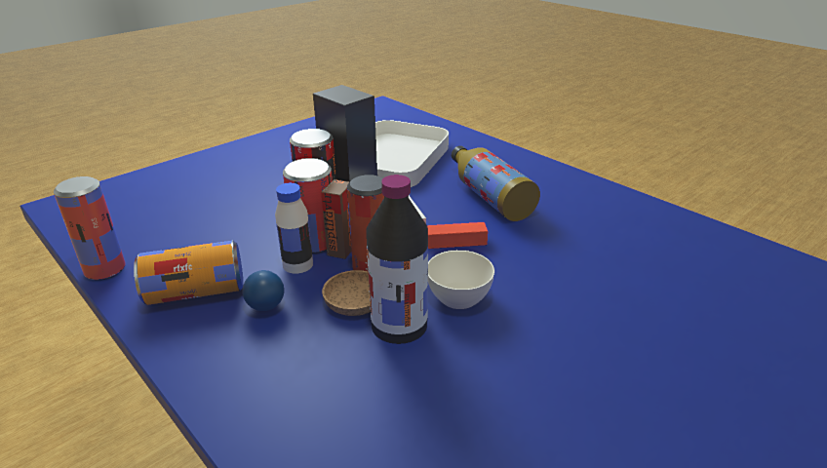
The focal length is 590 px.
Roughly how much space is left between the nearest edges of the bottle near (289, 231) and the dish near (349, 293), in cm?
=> 6cm
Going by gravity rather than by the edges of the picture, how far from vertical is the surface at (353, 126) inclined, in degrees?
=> 0 degrees
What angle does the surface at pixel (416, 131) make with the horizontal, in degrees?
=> 90 degrees
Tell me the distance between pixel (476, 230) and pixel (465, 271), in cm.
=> 9cm
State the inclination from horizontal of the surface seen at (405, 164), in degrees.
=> 0 degrees
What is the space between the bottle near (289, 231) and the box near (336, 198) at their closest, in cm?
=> 2cm
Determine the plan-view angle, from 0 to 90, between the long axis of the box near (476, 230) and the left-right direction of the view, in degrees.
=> 6 degrees
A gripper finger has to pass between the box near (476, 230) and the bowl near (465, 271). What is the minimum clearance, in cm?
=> 8cm
